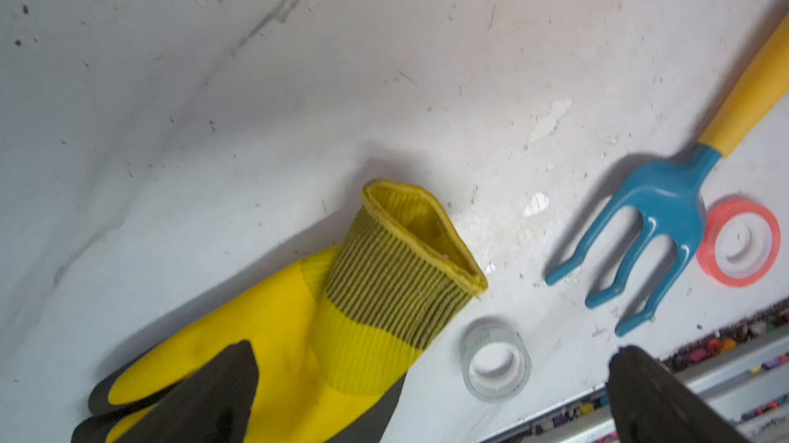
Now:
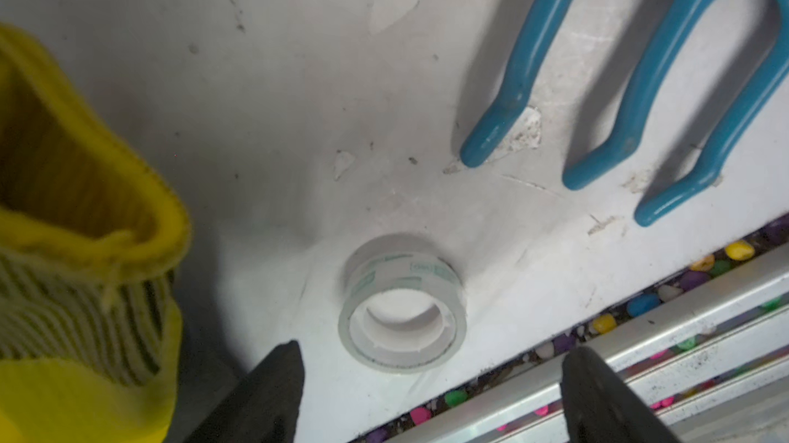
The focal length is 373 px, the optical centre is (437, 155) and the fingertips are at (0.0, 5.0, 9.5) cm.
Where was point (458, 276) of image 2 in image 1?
[525, 347]
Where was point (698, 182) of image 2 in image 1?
[645, 316]
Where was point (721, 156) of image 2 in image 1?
[655, 305]
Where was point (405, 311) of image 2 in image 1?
[489, 364]
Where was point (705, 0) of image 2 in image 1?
[650, 237]
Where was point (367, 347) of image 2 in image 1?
[472, 381]
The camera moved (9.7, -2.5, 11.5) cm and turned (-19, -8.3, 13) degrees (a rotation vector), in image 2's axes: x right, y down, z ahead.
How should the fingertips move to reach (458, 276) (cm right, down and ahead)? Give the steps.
Same point in image 1: (525, 347)
Lens distortion: small
Without the rotation = (525, 347) rotated by (19, 8.3, -13) degrees = (599, 187)
Parallax in x = 599 − 458 = 141 px
Pixels from centre = 599 − 437 = 162 px
Depth = (focal length × move right − pixels from centre × move ahead) / parallax = (373 × 9.7 − 162 × 11.5) / 141 = (3618.1 − 1863) / 141 = 1755.1 / 141 = 12.4 cm
Right of the camera ≈ 0.7 cm
Down from the camera ≈ 3.8 cm
From the fingertips = (right, down, depth) − fingertips = (0.7, 3.8, 12.4) − (0.0, 5.0, 9.5) = (0.7, -1.2, 2.9) cm
Would closing now pinch that exact spot? no
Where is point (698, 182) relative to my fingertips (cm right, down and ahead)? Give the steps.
Same point in image 1: (645, 316)
Lens distortion: small, but non-square pixels can throw off triangulation
Estimated depth ≈ 10.5 cm
Right of the camera = (x − centre x) × depth / focal length = (698 − 437) × 10.5 / 373 = 7.3 cm
Down from the camera = (y − centre y) × depth / focal length = (182 − 155) × 10.5 / 373 = 0.8 cm
From the fingertips = (right, down, depth) − fingertips = (7.3, 0.8, 10.5) − (0.0, 5.0, 9.5) = (7.3, -4.2, 1.0) cm
Would closing now pinch that exact spot? no
